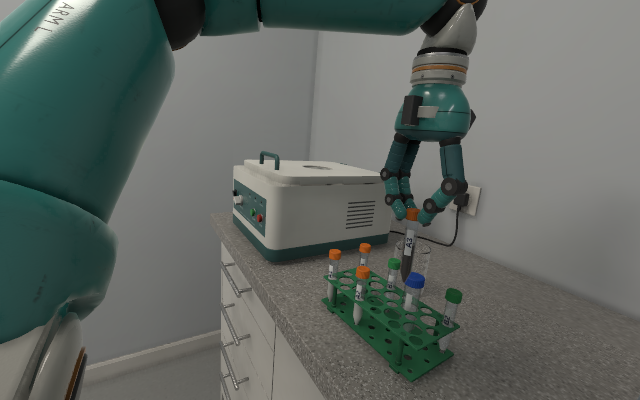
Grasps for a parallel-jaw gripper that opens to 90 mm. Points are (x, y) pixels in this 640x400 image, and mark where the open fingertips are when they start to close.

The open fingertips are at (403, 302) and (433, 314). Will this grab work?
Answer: No

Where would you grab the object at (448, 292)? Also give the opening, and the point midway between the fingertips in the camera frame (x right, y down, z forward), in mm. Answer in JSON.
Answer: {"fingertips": [[434, 306], [466, 317]], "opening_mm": 42, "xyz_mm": [183, 157, 404]}

